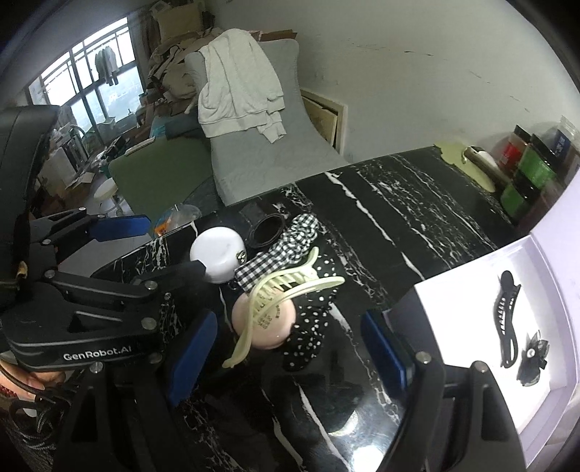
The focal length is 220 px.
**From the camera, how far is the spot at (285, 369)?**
About 6.1 inches.

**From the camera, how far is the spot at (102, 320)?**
About 2.6 inches.

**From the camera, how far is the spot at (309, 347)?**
About 5.8 inches.

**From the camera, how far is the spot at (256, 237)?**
About 7.7 inches.

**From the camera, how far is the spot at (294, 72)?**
About 26.6 inches.

